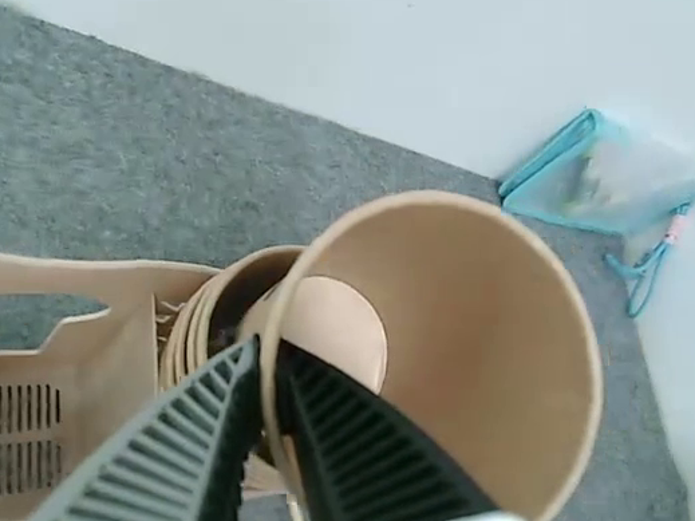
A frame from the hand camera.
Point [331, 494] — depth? It's about 8.9 centimeters away.
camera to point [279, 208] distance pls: About 47.2 centimeters from the camera.
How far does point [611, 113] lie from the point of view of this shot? It's about 56.4 centimeters away.
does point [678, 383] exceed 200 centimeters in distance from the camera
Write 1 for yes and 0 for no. 0
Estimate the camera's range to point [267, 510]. 35.6 centimeters.
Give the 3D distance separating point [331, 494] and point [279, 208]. About 39.3 centimeters.
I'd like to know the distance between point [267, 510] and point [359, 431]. It comes to 28.7 centimeters.
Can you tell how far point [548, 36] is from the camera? The camera is 47.7 centimeters from point [548, 36].
